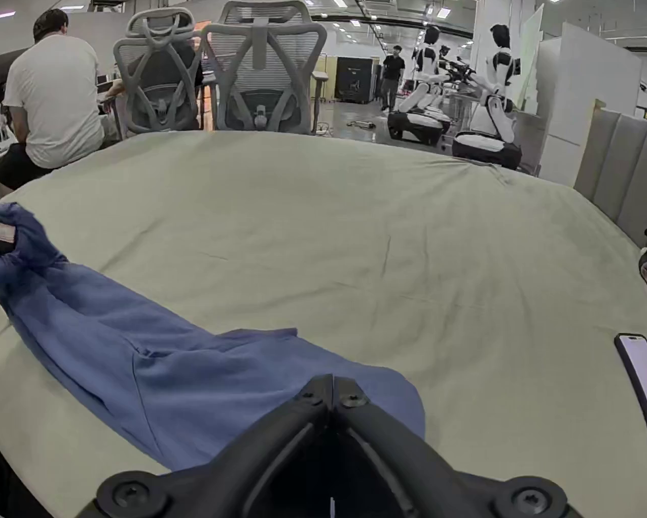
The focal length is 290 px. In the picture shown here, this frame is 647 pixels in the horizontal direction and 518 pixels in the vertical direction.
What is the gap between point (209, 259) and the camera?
0.365 m

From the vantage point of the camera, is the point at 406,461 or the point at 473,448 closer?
the point at 406,461

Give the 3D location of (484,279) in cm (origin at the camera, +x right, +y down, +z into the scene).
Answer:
(21.9, 3.0, 35.2)

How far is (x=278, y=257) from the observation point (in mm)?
375

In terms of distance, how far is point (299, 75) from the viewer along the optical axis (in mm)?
1065

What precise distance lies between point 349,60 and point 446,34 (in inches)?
99.62

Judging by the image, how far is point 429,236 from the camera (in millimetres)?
441

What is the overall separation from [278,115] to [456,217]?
98.6 centimetres

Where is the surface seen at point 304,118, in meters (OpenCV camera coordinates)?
(-0.097, -0.668, 1.271)

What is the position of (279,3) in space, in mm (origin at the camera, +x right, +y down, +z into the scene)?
(-179, -945, 790)

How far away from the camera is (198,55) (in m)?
1.222

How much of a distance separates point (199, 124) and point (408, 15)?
274.15 inches

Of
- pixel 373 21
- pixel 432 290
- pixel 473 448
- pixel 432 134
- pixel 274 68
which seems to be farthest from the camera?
pixel 373 21

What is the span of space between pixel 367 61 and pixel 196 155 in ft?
22.141

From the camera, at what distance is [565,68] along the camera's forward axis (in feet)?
5.405

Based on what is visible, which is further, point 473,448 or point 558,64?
point 558,64

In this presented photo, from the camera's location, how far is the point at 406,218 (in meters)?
0.490

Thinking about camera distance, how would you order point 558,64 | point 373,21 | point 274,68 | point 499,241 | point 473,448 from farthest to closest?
point 373,21
point 558,64
point 274,68
point 499,241
point 473,448

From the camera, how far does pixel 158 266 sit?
0.345m

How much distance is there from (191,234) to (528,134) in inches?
140.35

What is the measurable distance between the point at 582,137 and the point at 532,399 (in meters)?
3.179

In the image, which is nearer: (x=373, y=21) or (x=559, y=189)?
(x=559, y=189)

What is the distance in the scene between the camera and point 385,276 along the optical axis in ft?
1.159
